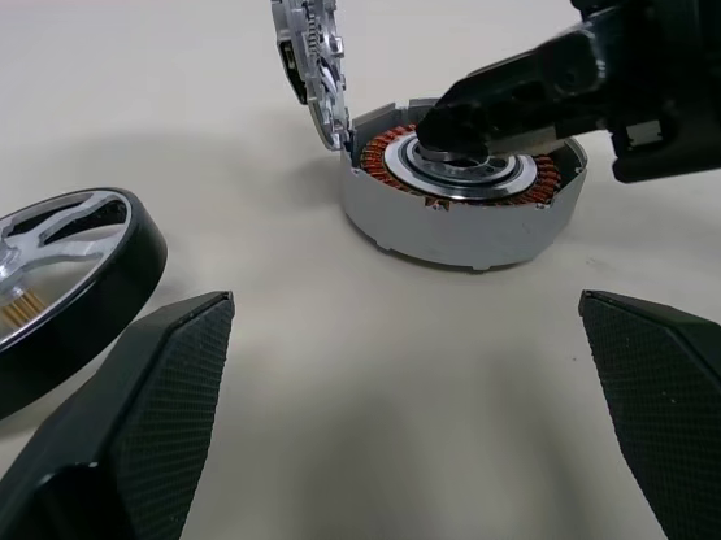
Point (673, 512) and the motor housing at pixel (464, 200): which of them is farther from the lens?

I'd go with the motor housing at pixel (464, 200).

